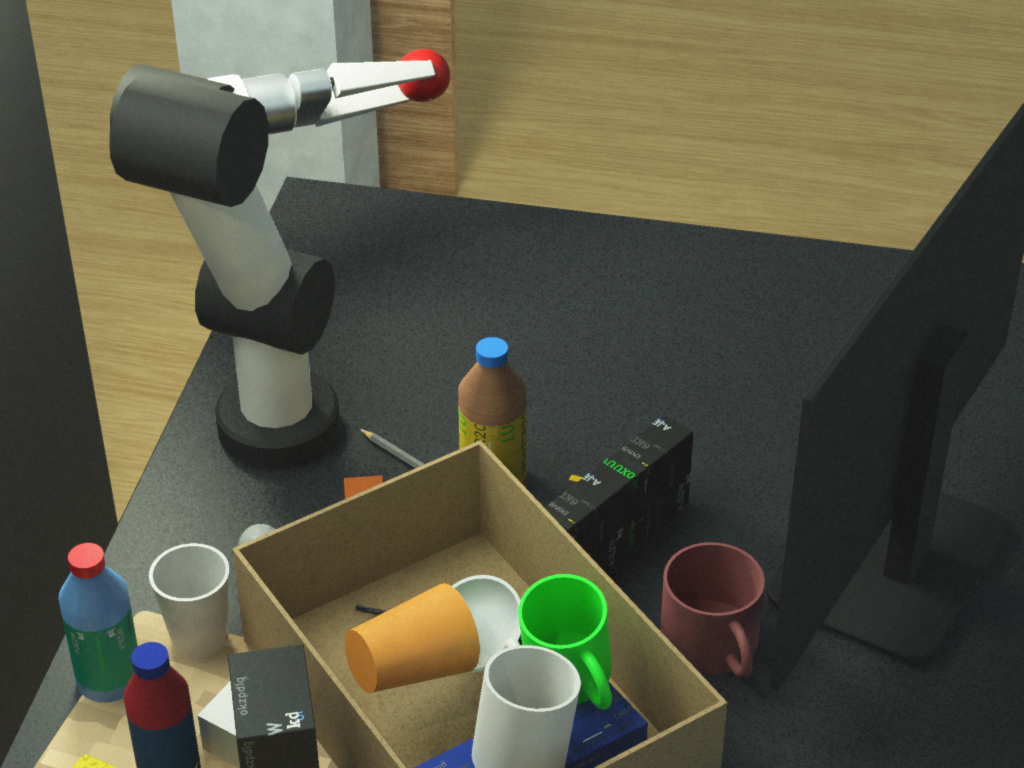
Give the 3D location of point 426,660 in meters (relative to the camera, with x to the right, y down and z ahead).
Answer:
(-0.072, 0.232, 1.781)

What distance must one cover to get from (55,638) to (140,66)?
3.038ft

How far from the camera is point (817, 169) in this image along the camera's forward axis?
3.828 meters

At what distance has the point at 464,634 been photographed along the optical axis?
1792mm

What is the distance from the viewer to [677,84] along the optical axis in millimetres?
4040

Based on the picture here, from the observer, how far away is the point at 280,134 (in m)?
3.404

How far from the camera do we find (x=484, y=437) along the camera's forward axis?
203.2 centimetres

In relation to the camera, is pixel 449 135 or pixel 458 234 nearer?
pixel 458 234

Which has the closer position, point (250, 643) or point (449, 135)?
point (250, 643)

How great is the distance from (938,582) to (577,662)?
425mm

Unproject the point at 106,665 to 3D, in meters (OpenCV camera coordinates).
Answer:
(-0.357, 0.248, 1.867)

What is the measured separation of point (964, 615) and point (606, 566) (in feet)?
1.108

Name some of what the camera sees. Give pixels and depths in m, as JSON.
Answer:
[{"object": "mug", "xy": [568, 622], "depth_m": 1.835}]

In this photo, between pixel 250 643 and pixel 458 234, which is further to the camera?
pixel 458 234

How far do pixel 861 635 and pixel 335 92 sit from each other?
79.2 centimetres

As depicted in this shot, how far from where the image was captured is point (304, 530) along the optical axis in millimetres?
1908

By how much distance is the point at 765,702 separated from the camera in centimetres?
189.9

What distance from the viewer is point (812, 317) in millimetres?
2310
